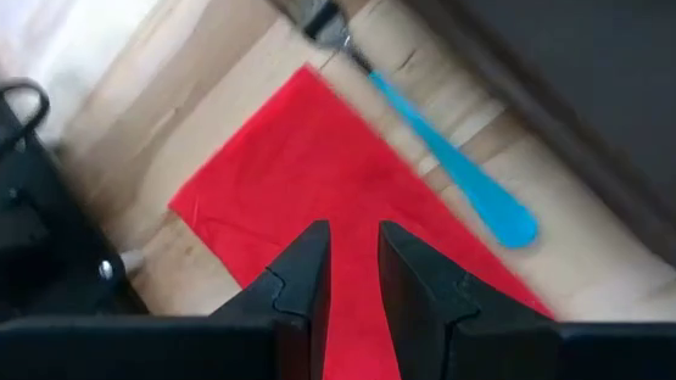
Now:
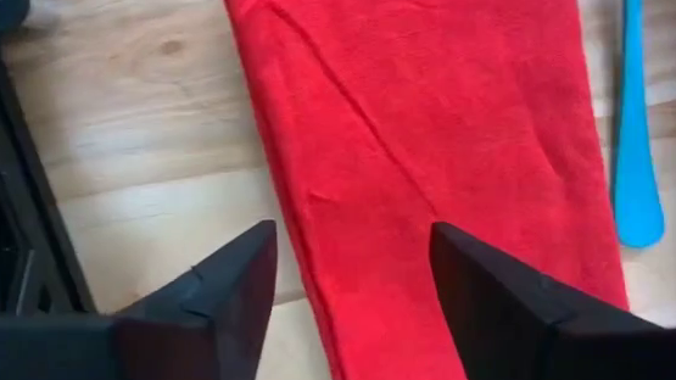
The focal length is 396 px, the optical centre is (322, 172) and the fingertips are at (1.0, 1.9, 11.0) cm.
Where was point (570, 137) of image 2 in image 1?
[407, 198]
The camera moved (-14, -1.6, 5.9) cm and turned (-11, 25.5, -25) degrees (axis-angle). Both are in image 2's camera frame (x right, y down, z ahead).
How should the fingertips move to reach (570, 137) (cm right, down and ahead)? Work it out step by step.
Match in image 1: (407, 198)
Lens distortion: small
Corrected for the turn = (407, 198) rotated by (11, -25.5, 25) degrees = (230, 118)
Shift in x = 230 − 570 = -340 px
Pixels from centre = 230 − 322 = -92 px
Depth = (focal length × move right − pixels from centre × move ahead) ÷ shift = (396 × (-14) − (-92) × 5.9) ÷ (-340) = (-5544 − (-542.8)) ÷ (-340) = -5001.2 ÷ (-340) = 14.7 cm
Right of the camera = (x − centre x) × depth ÷ focal length = (570 − 322) × 14.7 ÷ 396 = 9.2 cm
Down from the camera = (y − centre y) × depth ÷ focal length = (137 − 172) × 14.7 ÷ 396 = -1.3 cm
Offset = (right, down, depth) − fingertips = (9.2, -1.3, 14.7) − (1.0, 1.9, 11.0) = (8.2, -3.2, 3.7) cm
Is that point where the fingertips would close? no
